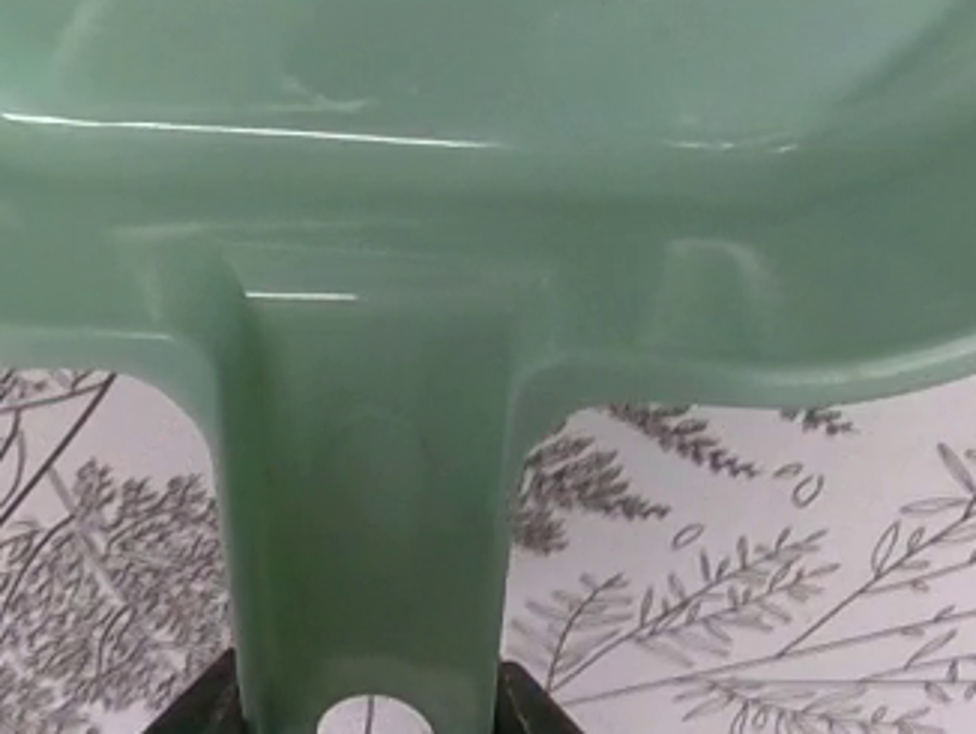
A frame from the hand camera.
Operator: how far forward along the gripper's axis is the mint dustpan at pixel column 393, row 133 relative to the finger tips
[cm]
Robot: roughly 3.0 centimeters
